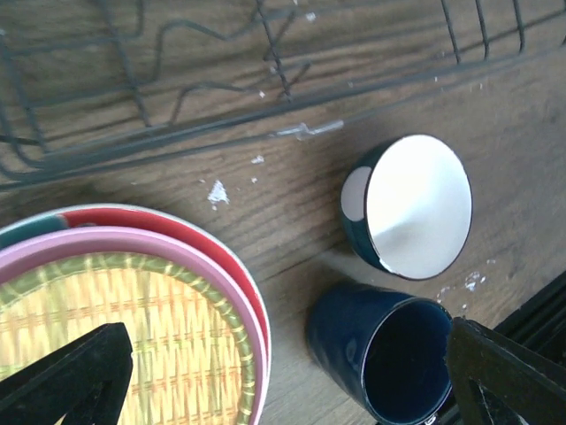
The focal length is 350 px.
i want the woven plate at <193, 375> where the dish rack at <128, 83> is. how far left/right, up/down and forward/back in camera terms? Roughly is fine.

left 48 millimetres, up 197 millimetres and forward 12 millimetres

In terms of the image's left and right, which way does the mug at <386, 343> go to reach the dish rack at <128, 83>?

left

Should the robot shift its gripper right or left to close the space between the gripper and the pink plate at <32, 252>?

left

Would a robot that picked up the mug and carried it to the pink plate at <32, 252> need to move it farther from the camera or closer to the camera?

closer

Looking from the mug in the image, is the pink plate at <32, 252> up or down?

up

